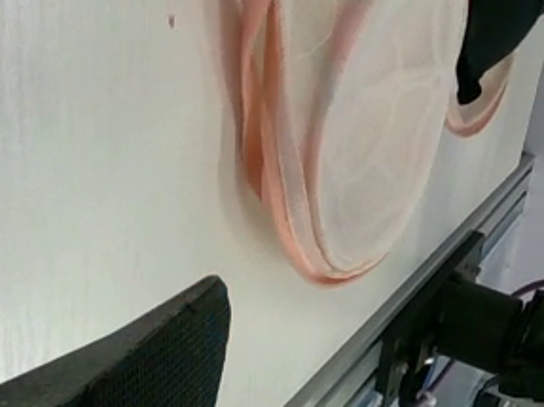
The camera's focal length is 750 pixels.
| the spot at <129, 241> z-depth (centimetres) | 23 |
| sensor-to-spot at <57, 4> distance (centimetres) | 18 |
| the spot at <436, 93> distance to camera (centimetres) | 37 |
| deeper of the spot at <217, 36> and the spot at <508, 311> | spot at <508, 311> |
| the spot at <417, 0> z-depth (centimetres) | 31 |
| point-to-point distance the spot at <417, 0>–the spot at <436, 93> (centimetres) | 7 |
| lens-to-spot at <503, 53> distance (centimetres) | 47 |
